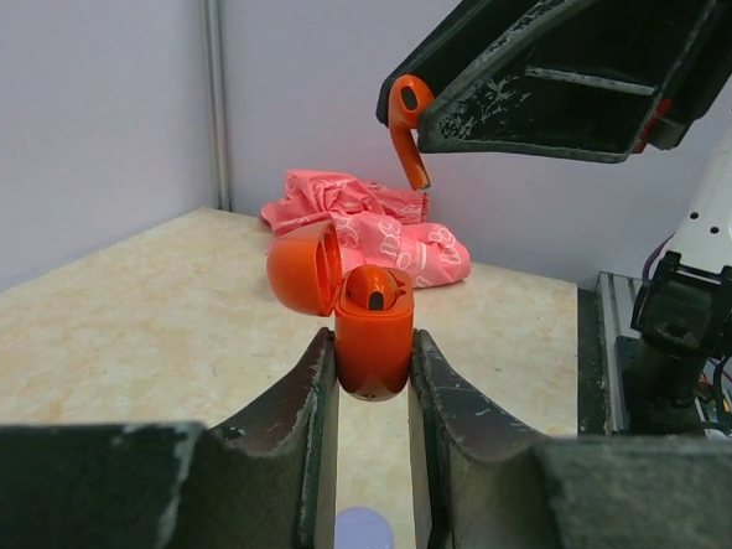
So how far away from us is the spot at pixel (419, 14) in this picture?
~0.738 m

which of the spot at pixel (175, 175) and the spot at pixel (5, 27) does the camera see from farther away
the spot at pixel (175, 175)

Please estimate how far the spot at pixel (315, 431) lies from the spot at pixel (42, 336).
~0.580 m

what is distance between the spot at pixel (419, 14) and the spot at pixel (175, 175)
~0.501 m

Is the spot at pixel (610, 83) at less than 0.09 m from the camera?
nope

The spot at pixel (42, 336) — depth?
~0.542 m

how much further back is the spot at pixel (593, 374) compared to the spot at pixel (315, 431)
~0.468 m

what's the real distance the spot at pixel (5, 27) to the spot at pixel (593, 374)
~0.796 m

